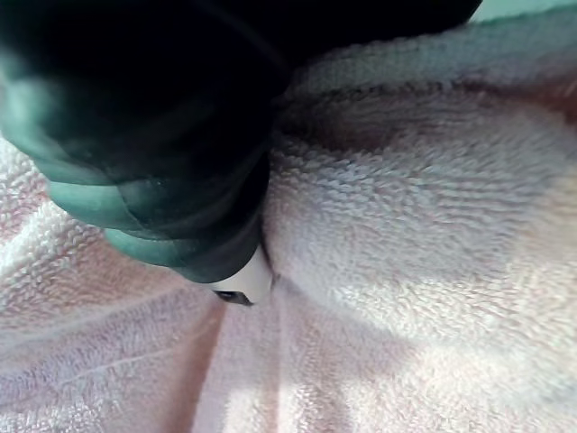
In this picture, how far from the camera is the spot at (x=280, y=300)?
Answer: 9.5cm
Estimate the distance between the camera and the spot at (x=423, y=380).
Answer: 9.2cm
Give me the range from the camera to the spot at (x=335, y=336).
Answer: 9.3cm
